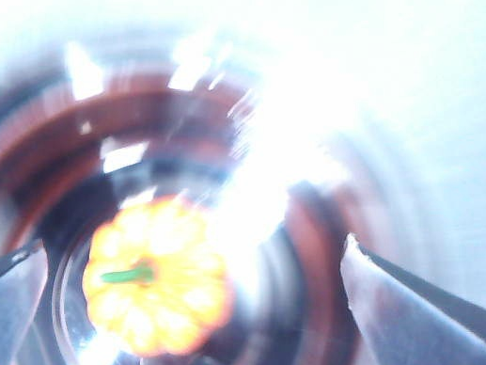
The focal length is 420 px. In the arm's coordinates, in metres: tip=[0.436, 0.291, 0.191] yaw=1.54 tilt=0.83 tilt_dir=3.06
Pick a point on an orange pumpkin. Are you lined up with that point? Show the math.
Orange pumpkin: pixel (154, 275)
Spot straight below the gripper: (183, 294)
Offset right in the picture: about -0.014 m
Offset up in the picture: about 0.008 m
Picture right, in the arm's axes = (cos(yaw), sin(yaw)) = (cos(1.54), sin(1.54)) = (0.031, 1.000)
Picture up, in the arm's axes = (-sin(yaw), cos(yaw)) = (-1.000, 0.031)
Move = offset right * picture right + offset up * picture up = -0.014 * (0.031, 1.000) + 0.008 * (-1.000, 0.031) = (-0.008, -0.014) m
Goal = tip + move = (0.436, 0.291) + (-0.008, -0.014) = (0.428, 0.277) m
Length of the move = sqrt((-0.008)^2 + (-0.014)^2) = 0.016 m
Lined up (within 0.02 m)? 0.016 < 0.02, so yes
